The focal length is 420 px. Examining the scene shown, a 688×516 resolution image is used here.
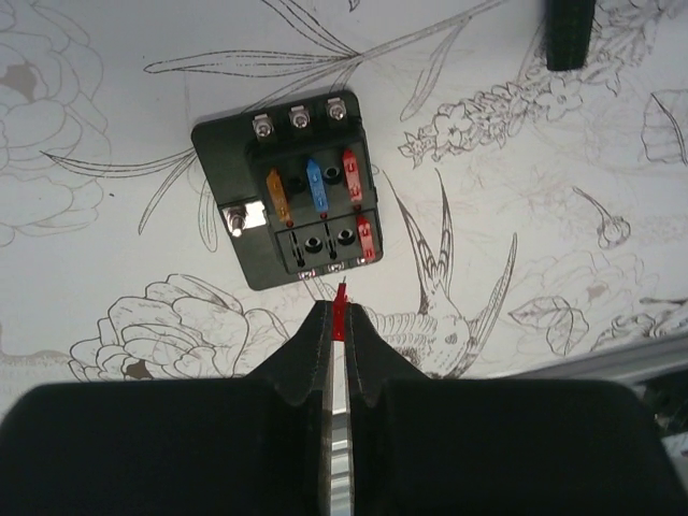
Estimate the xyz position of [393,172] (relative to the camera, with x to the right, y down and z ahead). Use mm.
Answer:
(23, -41, 198)

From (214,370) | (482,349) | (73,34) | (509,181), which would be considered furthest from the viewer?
(482,349)

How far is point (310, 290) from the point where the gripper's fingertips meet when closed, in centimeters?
7.8

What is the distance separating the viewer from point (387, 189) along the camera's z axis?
202 millimetres

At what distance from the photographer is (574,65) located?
166 mm

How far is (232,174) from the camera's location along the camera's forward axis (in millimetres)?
182

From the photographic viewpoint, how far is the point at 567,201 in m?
0.221

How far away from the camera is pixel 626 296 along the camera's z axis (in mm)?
266

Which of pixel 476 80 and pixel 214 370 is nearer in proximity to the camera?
pixel 476 80

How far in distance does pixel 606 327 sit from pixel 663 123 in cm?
13.6

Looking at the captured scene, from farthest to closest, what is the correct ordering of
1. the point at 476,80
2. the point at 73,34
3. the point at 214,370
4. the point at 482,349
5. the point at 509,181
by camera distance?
the point at 482,349 → the point at 214,370 → the point at 509,181 → the point at 476,80 → the point at 73,34

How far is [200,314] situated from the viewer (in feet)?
0.737

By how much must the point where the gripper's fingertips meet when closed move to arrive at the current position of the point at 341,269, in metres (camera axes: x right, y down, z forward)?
(0.005, -0.013, 0.051)

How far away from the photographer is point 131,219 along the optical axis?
0.191 metres

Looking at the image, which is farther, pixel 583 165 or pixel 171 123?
pixel 583 165

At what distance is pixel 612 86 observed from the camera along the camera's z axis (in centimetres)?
19.1

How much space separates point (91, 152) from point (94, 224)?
1.34 inches

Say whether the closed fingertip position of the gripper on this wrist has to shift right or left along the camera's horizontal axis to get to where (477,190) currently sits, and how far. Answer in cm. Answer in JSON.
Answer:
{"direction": "right", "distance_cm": 7.3}

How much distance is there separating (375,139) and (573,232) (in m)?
0.128

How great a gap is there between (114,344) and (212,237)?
87 millimetres

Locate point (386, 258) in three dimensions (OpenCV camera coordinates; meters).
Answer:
(0.022, -0.001, 0.223)

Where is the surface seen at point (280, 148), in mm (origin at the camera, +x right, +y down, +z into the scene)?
(-26, -45, 170)

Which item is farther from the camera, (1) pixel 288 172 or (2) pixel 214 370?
(2) pixel 214 370

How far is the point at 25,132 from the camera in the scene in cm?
16.6

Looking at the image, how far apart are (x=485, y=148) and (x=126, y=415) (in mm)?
196

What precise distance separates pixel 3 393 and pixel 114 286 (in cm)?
10.2

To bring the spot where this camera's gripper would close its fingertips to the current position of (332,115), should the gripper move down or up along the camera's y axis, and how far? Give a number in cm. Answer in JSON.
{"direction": "up", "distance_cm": 7.6}
